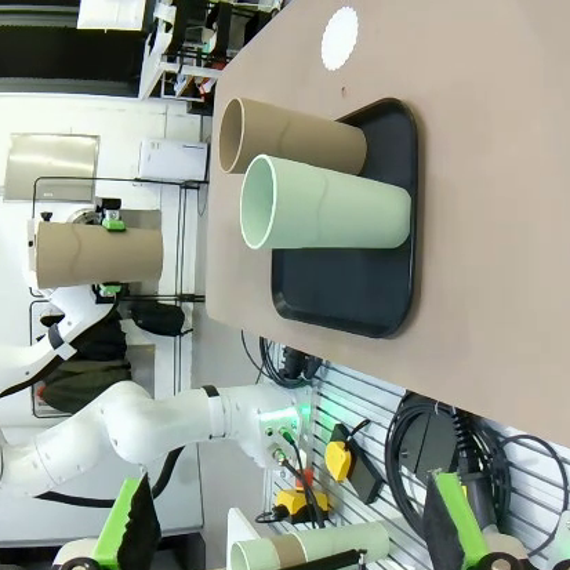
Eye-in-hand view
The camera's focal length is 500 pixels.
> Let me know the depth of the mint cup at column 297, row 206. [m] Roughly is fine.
Close to 0.42 metres.
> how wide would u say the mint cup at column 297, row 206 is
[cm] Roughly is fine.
7 centimetres
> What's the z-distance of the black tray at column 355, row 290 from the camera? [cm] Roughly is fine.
Approximately 59 centimetres.
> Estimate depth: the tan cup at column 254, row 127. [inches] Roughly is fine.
Roughly 19 inches from the viewpoint.
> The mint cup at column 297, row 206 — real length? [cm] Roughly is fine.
Looks like 17 centimetres.
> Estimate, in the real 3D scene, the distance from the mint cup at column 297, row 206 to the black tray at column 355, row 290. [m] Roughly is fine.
That's roughly 0.19 metres.
